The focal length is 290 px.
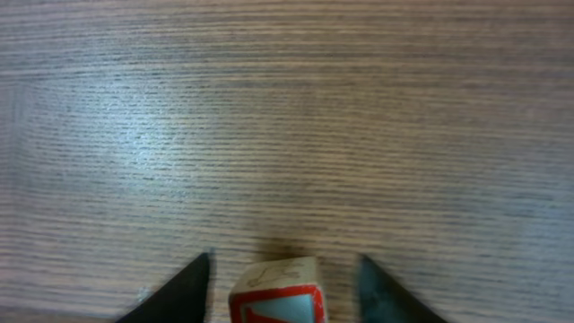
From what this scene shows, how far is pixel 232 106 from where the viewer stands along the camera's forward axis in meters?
0.127

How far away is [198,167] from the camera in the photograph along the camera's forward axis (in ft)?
0.415

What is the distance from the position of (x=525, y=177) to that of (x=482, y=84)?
0.041m

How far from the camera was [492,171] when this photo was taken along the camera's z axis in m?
0.116

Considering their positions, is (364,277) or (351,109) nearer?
(364,277)

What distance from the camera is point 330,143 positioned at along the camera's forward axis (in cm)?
12.2

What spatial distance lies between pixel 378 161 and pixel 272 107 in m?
0.050

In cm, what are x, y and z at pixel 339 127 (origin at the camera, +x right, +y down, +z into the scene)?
(2.3, -1.4, 12.2)

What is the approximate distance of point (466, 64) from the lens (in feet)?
0.391

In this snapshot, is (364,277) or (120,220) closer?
(364,277)

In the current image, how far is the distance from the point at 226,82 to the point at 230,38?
0.020 meters

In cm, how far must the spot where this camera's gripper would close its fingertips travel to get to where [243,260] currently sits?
3.3

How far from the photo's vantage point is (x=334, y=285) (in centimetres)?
11.9

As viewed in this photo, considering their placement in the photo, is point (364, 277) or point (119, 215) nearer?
point (364, 277)

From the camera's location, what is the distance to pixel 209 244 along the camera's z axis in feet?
0.407

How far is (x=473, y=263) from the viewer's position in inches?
4.51

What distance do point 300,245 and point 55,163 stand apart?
0.386ft

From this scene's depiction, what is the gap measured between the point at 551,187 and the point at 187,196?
0.148 metres

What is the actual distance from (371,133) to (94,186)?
12.4 centimetres

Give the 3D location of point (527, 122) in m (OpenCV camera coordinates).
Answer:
(0.098, -0.015, 0.116)

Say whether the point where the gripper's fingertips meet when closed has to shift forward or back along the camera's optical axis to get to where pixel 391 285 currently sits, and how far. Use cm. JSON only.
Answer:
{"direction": "back", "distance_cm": 2.5}

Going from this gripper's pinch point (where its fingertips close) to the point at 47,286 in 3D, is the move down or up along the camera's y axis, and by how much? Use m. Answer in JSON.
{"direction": "down", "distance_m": 0.022}

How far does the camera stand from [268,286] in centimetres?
8.7

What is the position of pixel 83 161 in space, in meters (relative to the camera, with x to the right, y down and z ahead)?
(-0.091, 0.000, 0.132)

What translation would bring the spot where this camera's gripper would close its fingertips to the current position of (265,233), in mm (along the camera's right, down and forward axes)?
(-8, -4, 27)
